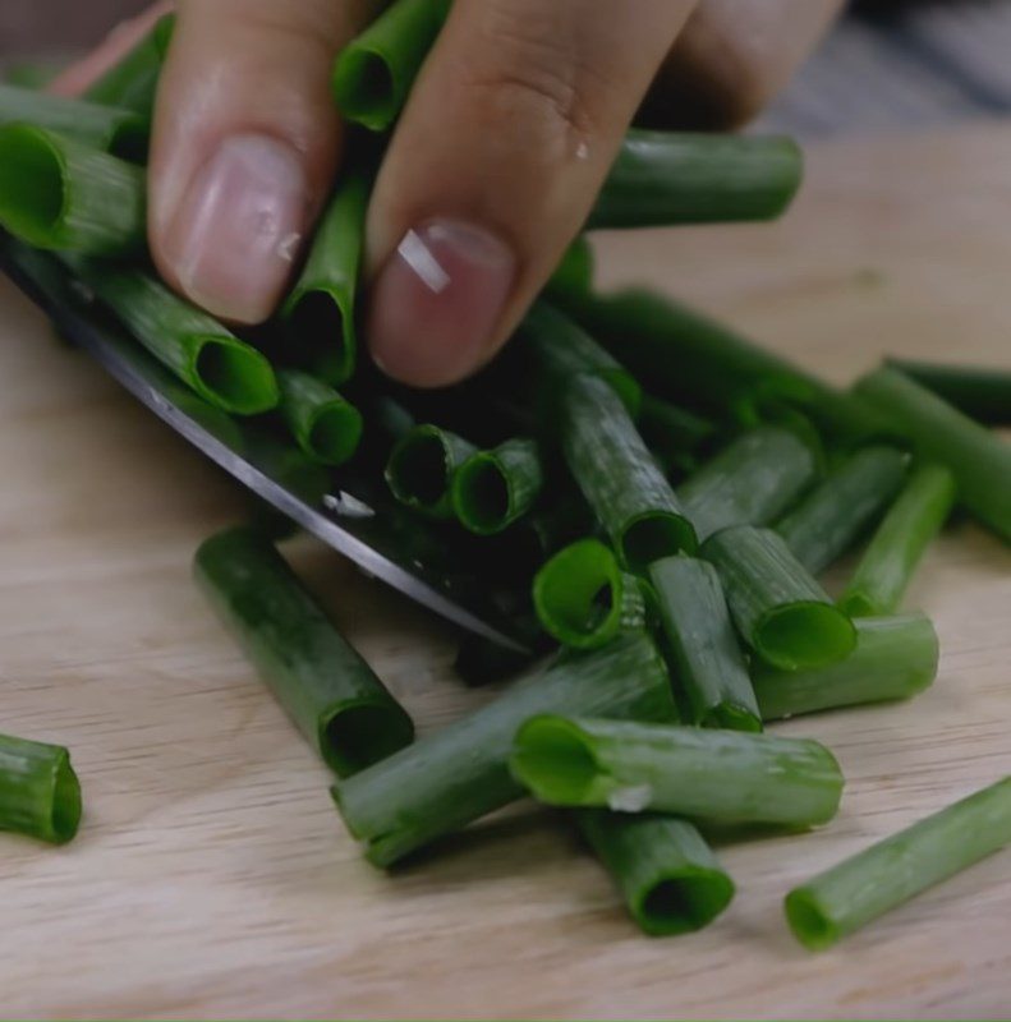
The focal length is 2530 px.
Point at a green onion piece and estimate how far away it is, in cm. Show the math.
Position in the image: (486, 745)
Edges: (350, 829), (657, 653)
Span in the image = √((657 − 350)² + (829 − 653)²) = 354 px
Real span ≈ 2.6 cm
Distance from the camera = focal length × real span / span in the image = 2530 × 2.6 / 354 = 18.6 cm
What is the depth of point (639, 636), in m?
0.191
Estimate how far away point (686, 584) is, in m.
0.197
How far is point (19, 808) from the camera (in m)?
0.185
